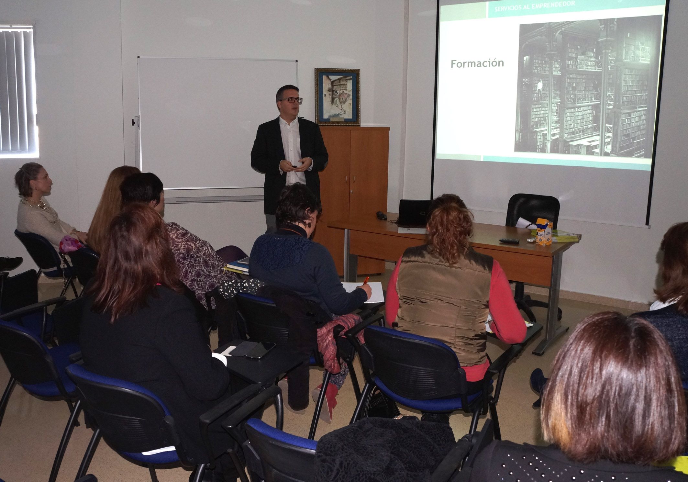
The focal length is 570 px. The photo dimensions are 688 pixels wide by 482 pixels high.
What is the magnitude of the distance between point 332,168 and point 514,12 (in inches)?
85.7

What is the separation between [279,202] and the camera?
9.59 feet

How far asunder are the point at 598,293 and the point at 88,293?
4.48m

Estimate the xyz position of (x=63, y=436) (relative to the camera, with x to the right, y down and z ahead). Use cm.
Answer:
(-115, 80, 232)

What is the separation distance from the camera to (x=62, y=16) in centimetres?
527

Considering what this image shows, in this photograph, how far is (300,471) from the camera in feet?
4.72

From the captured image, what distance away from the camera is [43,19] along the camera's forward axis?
5.25 m

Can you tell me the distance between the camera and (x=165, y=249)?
1936 mm

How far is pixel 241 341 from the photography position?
2.28 metres

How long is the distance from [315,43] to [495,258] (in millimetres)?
3185

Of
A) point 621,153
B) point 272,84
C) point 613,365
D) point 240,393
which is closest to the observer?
point 613,365

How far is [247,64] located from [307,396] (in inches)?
155

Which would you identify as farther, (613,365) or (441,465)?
(441,465)

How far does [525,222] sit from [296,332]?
2.62 m

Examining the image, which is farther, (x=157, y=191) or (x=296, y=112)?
(x=296, y=112)

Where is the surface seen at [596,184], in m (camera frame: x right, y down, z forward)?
(2.21, -0.49, 4.93)

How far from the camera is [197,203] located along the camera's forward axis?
19.0ft

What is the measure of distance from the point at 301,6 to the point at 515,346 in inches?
182

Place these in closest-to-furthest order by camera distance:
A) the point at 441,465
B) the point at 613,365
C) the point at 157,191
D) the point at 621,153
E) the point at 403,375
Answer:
the point at 613,365, the point at 441,465, the point at 403,375, the point at 157,191, the point at 621,153

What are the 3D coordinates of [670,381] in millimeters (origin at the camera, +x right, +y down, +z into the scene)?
(606, 261, 1048)

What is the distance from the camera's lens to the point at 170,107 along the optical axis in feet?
18.1

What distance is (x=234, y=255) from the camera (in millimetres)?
3504

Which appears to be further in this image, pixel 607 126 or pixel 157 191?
pixel 607 126
